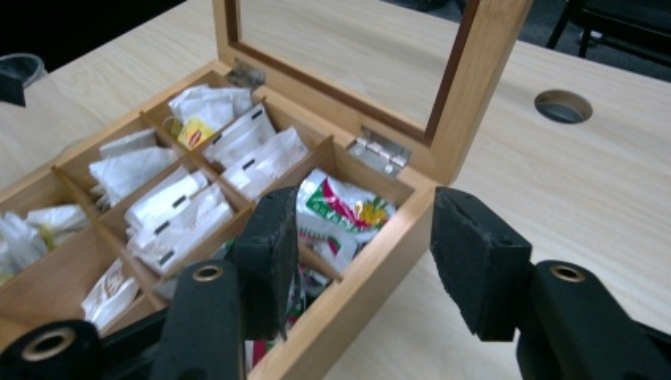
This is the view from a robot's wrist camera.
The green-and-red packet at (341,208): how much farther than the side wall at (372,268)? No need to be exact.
That's about 40 mm.
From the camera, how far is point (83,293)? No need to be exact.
Roughly 226 mm from the viewpoint.
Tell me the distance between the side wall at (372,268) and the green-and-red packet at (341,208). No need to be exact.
About 51 mm.
